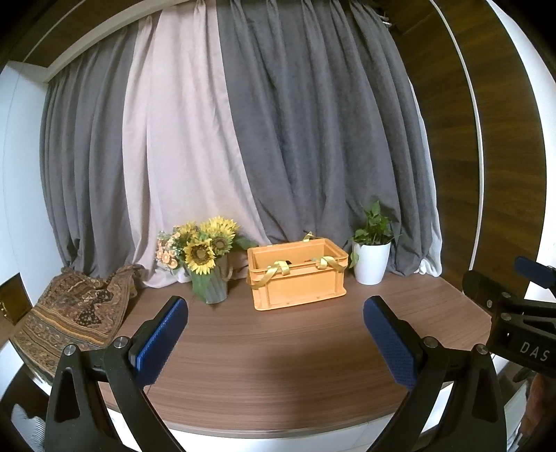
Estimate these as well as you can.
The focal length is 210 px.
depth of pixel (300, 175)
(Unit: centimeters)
71.2 cm
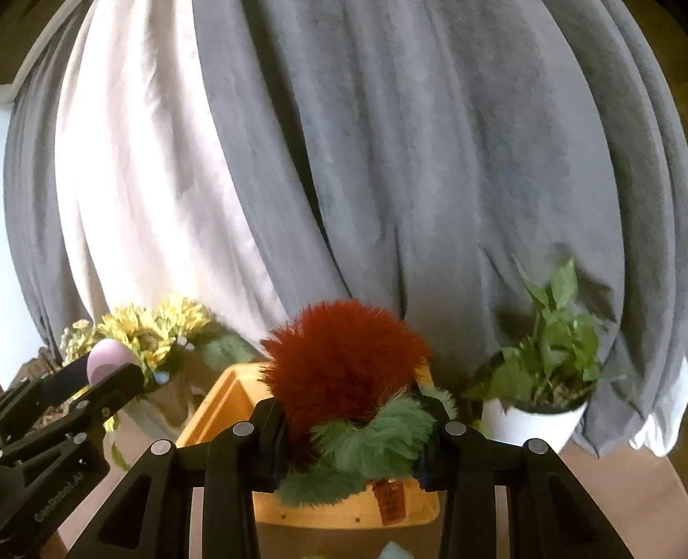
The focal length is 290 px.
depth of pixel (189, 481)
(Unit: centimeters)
5.8 cm
